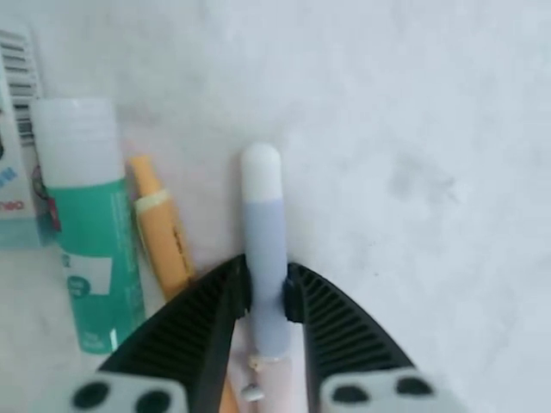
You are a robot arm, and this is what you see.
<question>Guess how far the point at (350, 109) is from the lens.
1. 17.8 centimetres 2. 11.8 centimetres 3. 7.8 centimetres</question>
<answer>2</answer>
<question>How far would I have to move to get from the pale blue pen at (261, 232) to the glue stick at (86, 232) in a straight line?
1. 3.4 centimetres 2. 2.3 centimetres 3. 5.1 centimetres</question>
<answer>3</answer>
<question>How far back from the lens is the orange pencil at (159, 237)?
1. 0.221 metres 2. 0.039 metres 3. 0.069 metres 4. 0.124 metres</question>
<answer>4</answer>
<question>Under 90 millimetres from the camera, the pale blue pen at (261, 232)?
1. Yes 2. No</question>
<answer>2</answer>
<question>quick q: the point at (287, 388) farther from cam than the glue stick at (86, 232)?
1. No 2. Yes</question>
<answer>2</answer>
